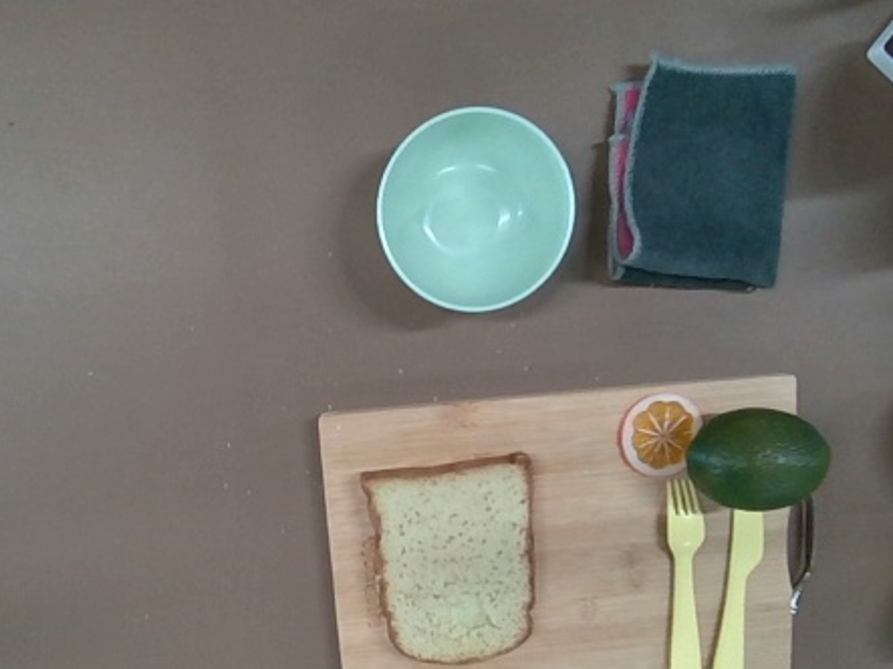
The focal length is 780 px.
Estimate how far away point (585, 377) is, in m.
0.54
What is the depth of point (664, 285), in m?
0.53
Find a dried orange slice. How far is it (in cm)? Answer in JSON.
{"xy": [658, 428], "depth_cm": 52.7}
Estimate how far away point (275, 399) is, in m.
0.54
